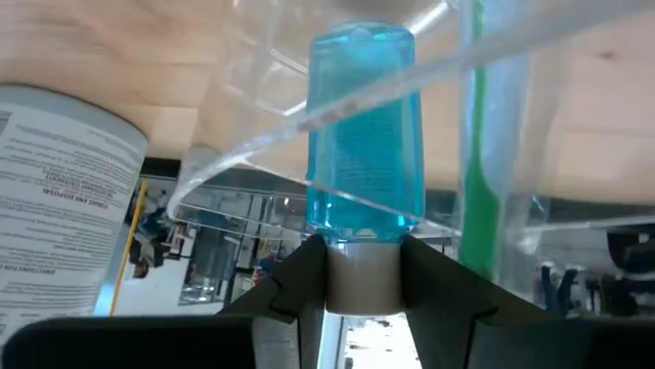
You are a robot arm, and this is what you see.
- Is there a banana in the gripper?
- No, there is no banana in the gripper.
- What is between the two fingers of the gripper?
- The bottle's pale cap
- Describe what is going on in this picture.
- A black two-finger gripper is holding a clear blue bottle by its pale cap, and the view appears upside down. Clear plastic containers and a white printed canister are nearby on a light wooden surface. A cluttered room is visible in the background.
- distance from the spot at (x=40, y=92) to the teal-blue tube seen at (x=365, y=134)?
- Approx. 9.8 in
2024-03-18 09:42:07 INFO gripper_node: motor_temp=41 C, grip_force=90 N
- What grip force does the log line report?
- The log line reports a grip force of 90 N.
